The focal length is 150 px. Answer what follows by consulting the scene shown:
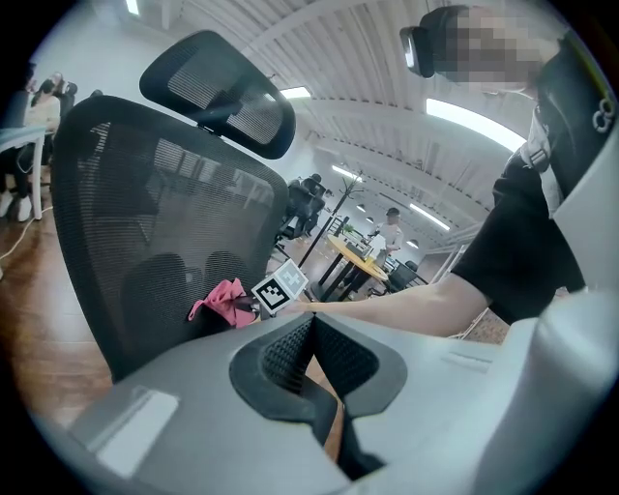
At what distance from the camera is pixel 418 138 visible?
1.917 meters

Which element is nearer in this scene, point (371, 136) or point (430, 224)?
point (371, 136)

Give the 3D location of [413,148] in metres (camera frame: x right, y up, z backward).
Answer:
(2.000, 1.892, -2.242)

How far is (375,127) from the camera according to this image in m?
2.350

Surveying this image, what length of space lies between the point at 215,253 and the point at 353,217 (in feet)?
16.314

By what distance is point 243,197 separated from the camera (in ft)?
1.035

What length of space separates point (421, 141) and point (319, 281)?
3.030 meters

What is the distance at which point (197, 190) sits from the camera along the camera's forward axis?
0.732 ft

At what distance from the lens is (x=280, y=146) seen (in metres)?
0.328

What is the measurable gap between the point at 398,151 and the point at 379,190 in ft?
5.649

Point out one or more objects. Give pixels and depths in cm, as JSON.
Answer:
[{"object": "pink cloth", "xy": [223, 302], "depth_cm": 30.0}]

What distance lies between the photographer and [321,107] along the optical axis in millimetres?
2327

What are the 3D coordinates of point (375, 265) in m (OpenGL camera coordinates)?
(0.849, -0.285, -1.852)

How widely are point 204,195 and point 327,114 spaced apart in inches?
131.07

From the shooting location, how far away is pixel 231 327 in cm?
33.2

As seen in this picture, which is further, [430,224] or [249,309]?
[430,224]

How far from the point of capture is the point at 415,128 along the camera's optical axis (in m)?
1.474

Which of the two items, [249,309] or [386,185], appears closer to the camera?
[249,309]
